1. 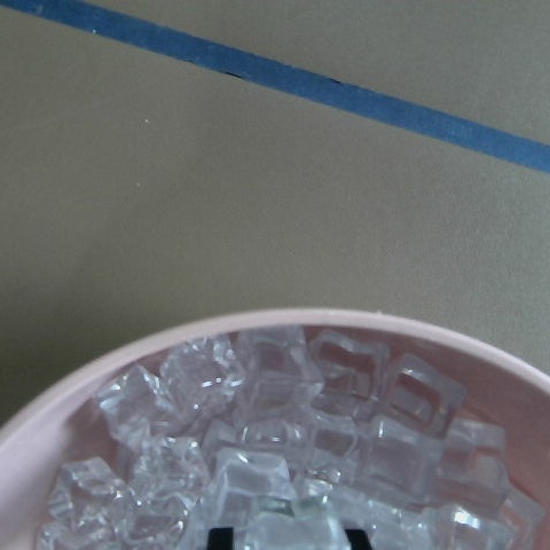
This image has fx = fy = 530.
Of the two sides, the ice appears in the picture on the right.
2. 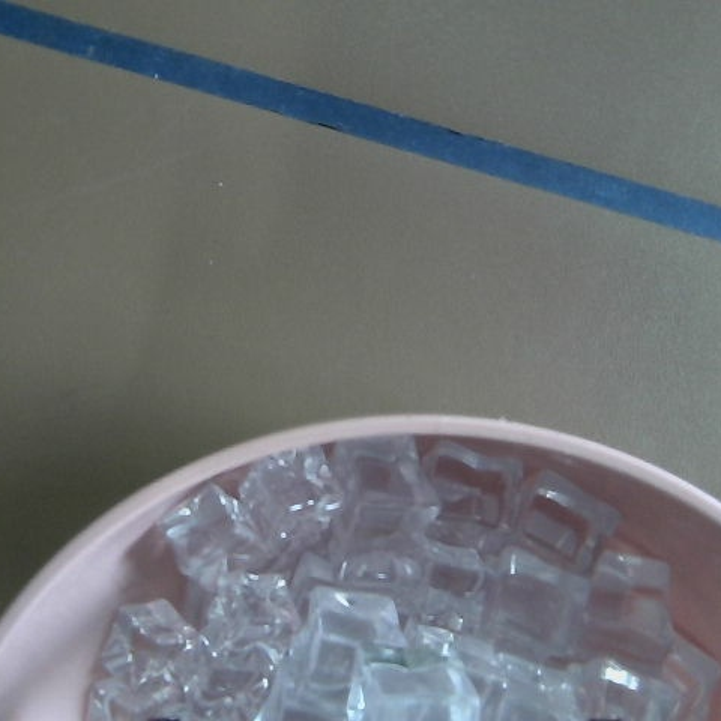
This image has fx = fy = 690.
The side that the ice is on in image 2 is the left.
